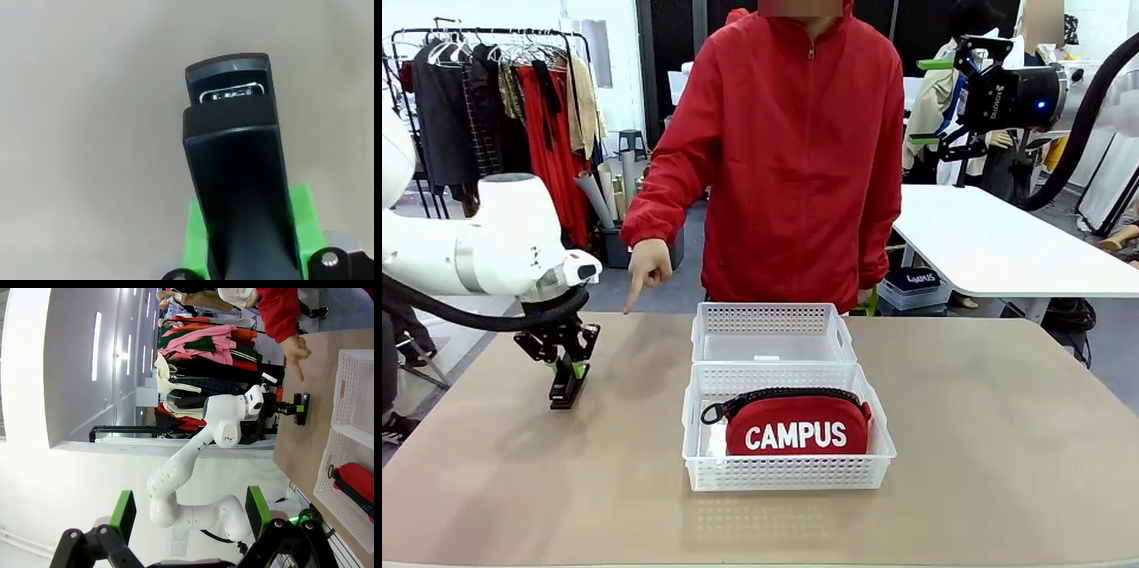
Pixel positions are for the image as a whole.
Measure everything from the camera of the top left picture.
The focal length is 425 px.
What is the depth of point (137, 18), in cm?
15.0
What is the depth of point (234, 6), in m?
0.157
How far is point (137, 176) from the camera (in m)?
0.167
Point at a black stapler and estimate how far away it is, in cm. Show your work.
Location: (237, 162)
Opposite edges: (200, 205), (288, 190)
Apparent size = sqrt((288 - 200)^2 + (205 - 190)^2) = 89 px
Actual size: about 2.6 cm
Distance = focal length * actual size / apparent size = 425 * 2.6 / 89 = 12.4 cm
